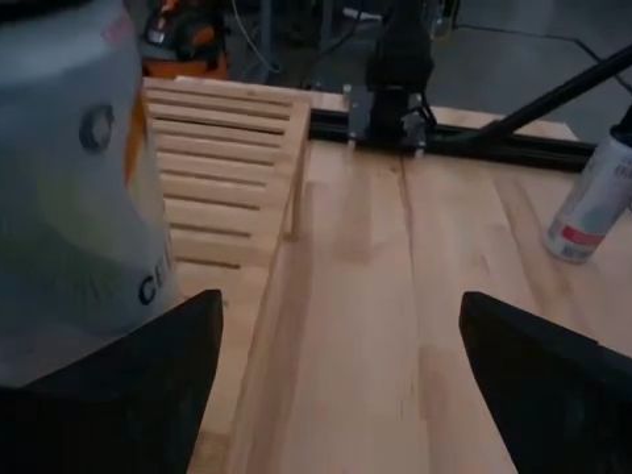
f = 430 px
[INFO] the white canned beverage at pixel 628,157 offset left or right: Right by 30.1 centimeters
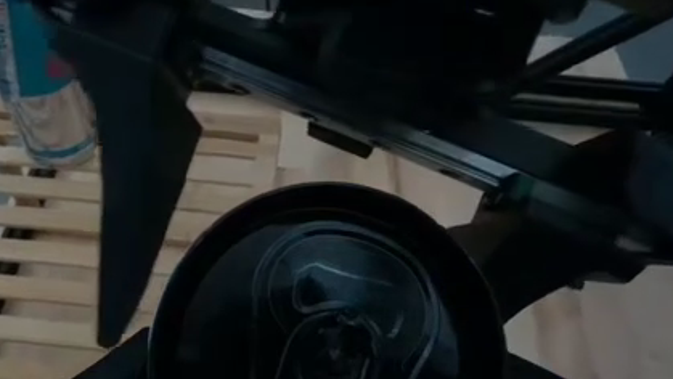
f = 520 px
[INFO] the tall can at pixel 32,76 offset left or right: Left by 15.2 centimeters
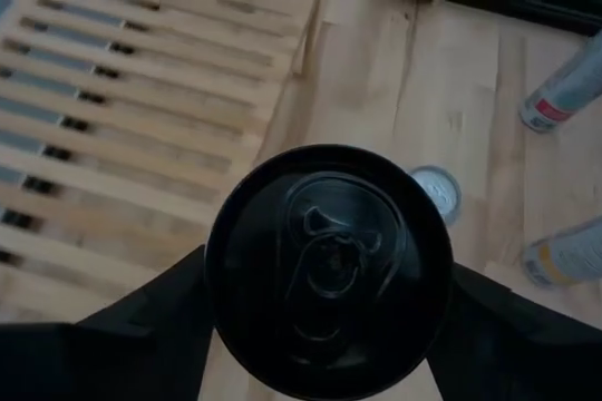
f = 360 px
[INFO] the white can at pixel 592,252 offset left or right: Right by 27.9 centimeters
